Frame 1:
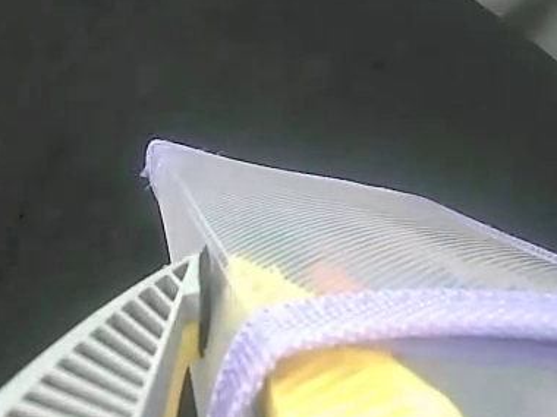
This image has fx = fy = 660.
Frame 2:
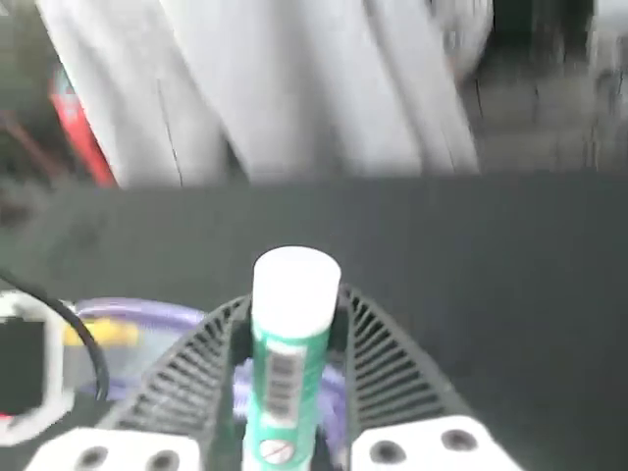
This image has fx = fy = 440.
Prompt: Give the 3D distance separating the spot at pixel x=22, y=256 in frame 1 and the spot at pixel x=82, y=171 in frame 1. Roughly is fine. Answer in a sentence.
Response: The straight-line distance between the spot at pixel x=22, y=256 in frame 1 and the spot at pixel x=82, y=171 in frame 1 is 46 millimeters.

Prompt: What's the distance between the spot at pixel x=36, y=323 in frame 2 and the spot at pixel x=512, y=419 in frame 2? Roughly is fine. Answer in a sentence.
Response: The spot at pixel x=36, y=323 in frame 2 and the spot at pixel x=512, y=419 in frame 2 are 289 millimeters apart.

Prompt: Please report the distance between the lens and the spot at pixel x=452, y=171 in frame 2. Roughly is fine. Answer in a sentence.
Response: The distance from the camera to the spot at pixel x=452, y=171 in frame 2 is 419 millimeters.

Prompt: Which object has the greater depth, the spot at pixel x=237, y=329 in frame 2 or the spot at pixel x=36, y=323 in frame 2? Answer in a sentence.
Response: Seen from the camera, of the spot at pixel x=237, y=329 in frame 2 and the spot at pixel x=36, y=323 in frame 2 the further one is the spot at pixel x=36, y=323 in frame 2.

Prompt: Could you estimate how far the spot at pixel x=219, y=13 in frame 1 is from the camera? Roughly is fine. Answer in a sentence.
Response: The spot at pixel x=219, y=13 in frame 1 appears at a camera distance of 347 millimeters.

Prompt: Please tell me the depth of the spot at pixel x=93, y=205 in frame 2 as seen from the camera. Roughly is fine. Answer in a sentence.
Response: In camera coordinates, the spot at pixel x=93, y=205 in frame 2 has a depth of 562 millimeters.

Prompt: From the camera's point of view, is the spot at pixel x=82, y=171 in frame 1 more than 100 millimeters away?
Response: Yes

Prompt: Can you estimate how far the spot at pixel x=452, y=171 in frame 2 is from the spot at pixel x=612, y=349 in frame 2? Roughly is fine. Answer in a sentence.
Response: The direct distance between the spot at pixel x=612, y=349 in frame 2 and the spot at pixel x=452, y=171 in frame 2 works out to 193 millimeters.

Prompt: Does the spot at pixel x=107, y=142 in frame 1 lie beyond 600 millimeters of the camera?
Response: No

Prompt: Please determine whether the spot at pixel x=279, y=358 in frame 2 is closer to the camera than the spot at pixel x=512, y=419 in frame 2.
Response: Yes

